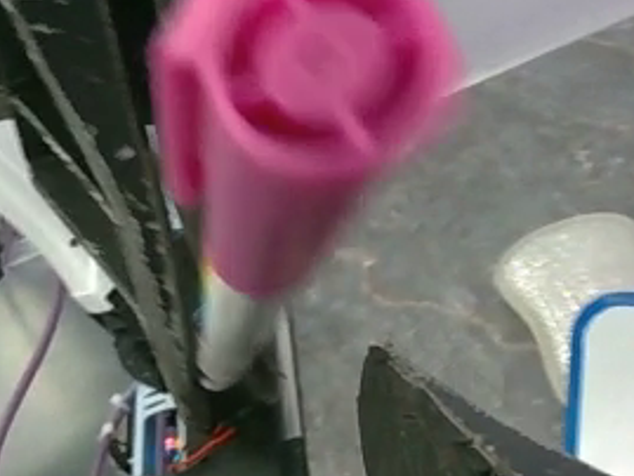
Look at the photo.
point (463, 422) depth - 0.112 m
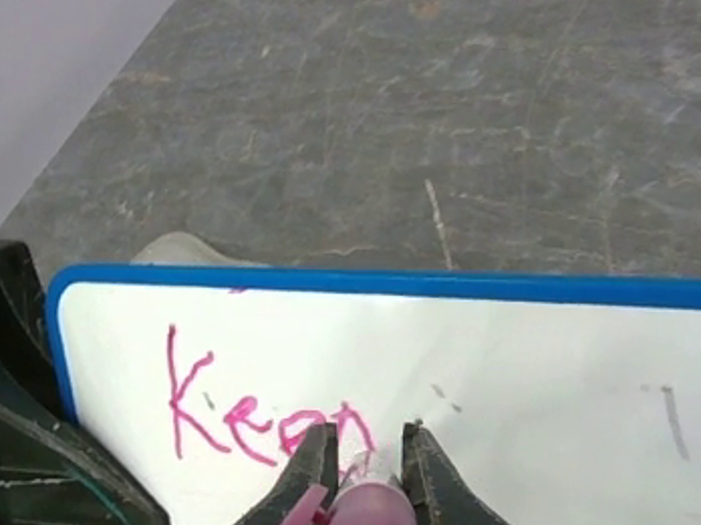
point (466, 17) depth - 0.485 m
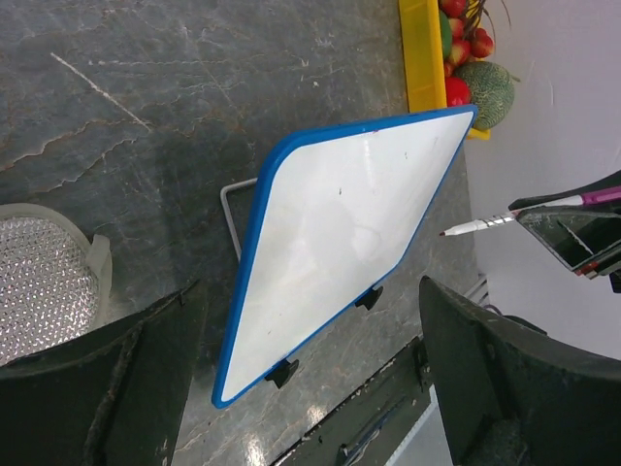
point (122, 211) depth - 0.249 m
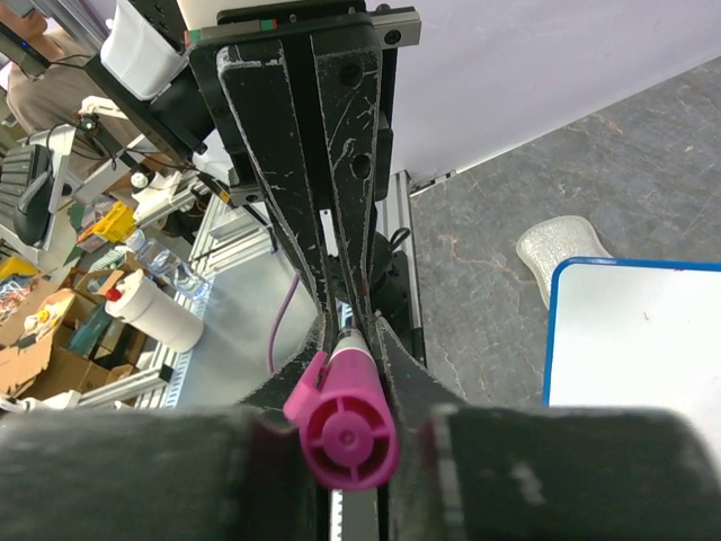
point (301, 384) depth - 0.084 m
